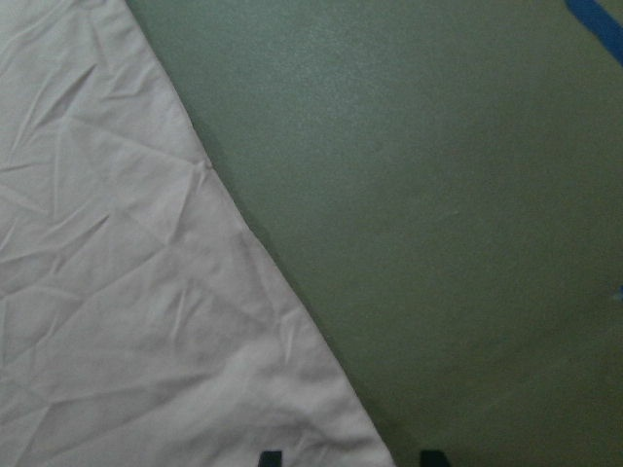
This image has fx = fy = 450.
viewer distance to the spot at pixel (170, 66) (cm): 21
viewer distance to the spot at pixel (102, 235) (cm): 19
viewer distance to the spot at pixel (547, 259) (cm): 16
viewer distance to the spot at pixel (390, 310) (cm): 16
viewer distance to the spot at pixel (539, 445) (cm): 15
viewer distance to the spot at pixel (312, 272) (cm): 17
